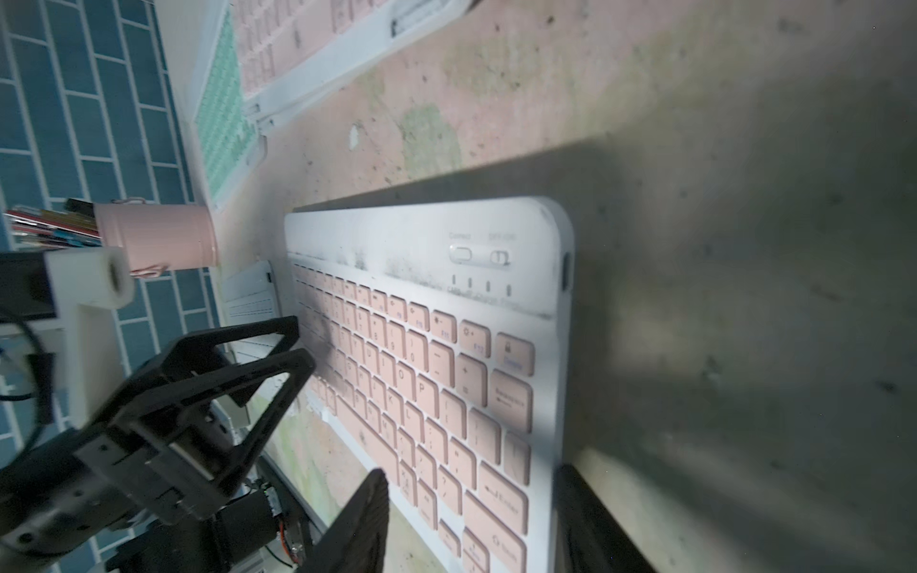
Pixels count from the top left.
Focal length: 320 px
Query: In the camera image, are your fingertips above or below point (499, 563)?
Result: Above.
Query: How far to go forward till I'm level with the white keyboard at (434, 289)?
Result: 4.7 cm.
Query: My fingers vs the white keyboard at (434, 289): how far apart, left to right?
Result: Left: 1.1 cm.
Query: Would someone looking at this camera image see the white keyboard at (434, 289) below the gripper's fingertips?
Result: No.
